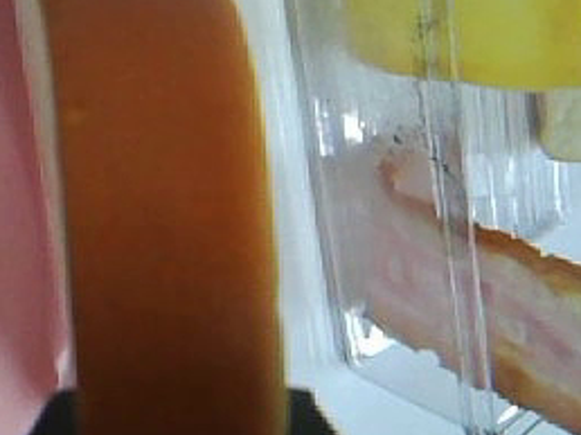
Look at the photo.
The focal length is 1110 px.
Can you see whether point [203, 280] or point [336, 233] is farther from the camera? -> point [336, 233]
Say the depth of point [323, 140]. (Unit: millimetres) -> 298
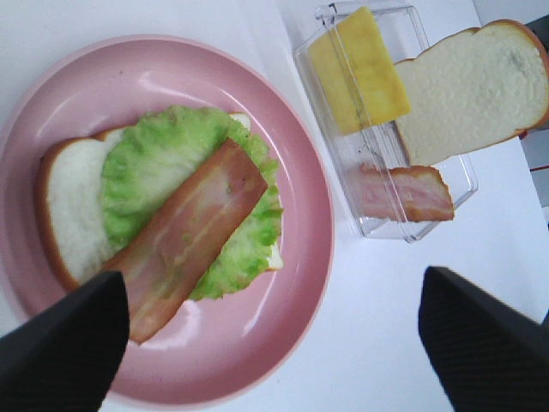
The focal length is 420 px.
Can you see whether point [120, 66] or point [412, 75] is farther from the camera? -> point [412, 75]
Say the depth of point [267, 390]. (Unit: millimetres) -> 287
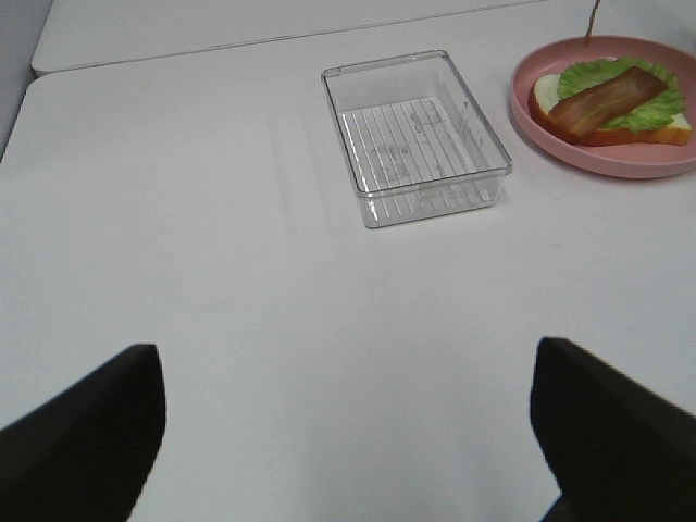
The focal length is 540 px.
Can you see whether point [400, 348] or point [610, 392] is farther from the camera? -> point [400, 348]
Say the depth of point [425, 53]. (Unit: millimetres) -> 558
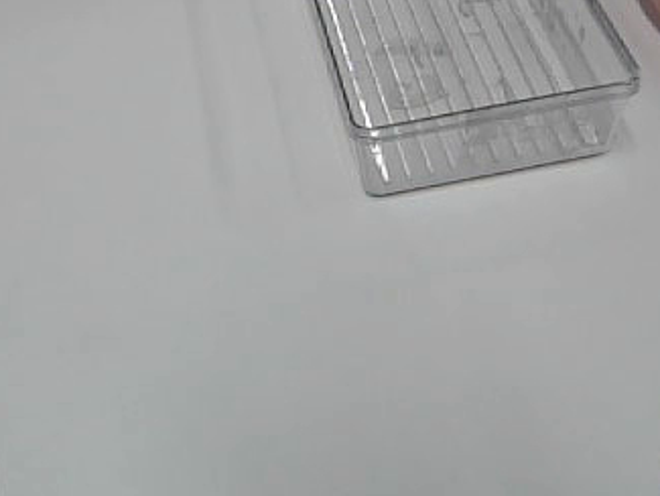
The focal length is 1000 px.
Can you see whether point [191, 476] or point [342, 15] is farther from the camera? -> point [342, 15]
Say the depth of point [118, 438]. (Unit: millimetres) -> 400
